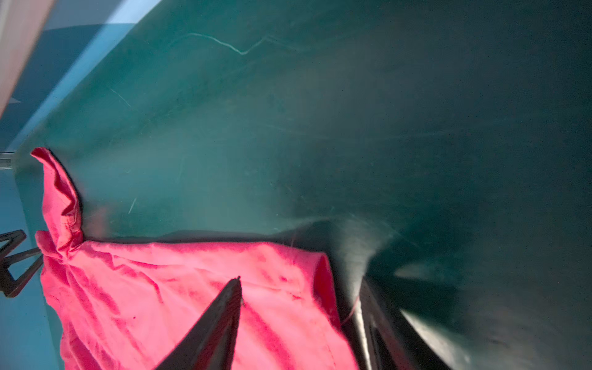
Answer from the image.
Relative to the gripper, how far over to the left or right is the cloth at (x=192, y=288)?
1) left by 7.5 centimeters 2) right by 7.5 centimeters
1) left by 7.5 centimeters
Is the gripper going to be short of the cloth at (x=192, y=288) even after moving 2 centimeters in the direction it points?
1) Yes 2) No
1) Yes
